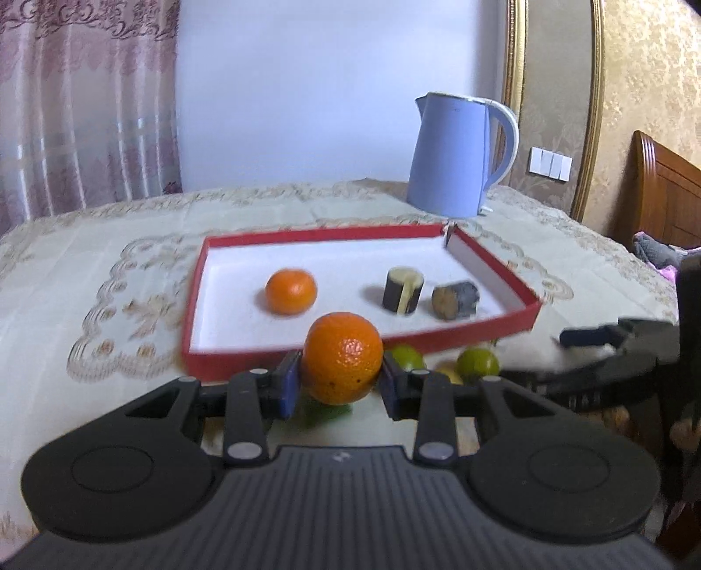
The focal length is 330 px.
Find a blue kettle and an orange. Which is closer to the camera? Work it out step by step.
Blue kettle: at (449, 179), depth ≈ 55.1 cm
Orange: at (341, 355), depth ≈ 12.6 cm
Compare the depths: 12.6 < 55.1
Answer: orange
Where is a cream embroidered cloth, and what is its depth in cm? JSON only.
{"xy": [93, 286], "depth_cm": 30.3}
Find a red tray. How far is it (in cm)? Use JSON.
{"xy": [230, 333], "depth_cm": 26.3}
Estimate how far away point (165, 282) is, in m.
0.323
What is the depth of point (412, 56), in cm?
92.8
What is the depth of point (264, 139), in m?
1.140
